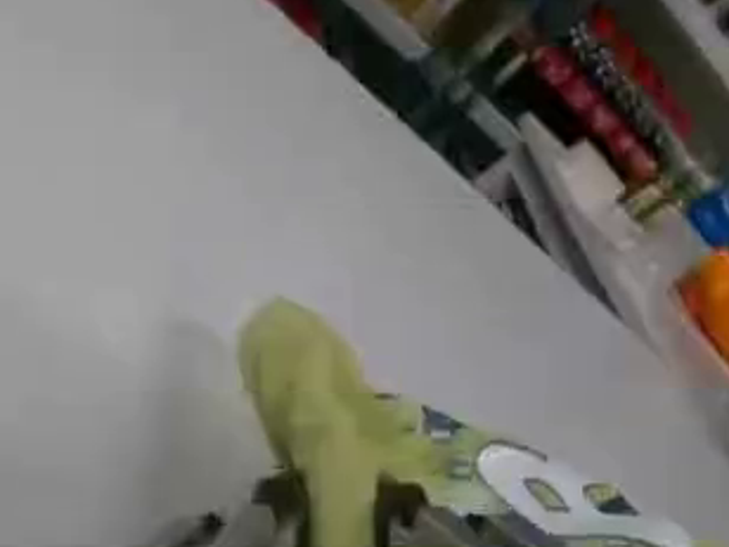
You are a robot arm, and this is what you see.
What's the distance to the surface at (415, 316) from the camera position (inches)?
14.6 in
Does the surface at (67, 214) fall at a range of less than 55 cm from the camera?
yes
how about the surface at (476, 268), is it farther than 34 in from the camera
no
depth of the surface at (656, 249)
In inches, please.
41.5 in
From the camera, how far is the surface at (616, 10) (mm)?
1495 mm
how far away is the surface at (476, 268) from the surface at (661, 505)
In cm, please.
17.7 cm
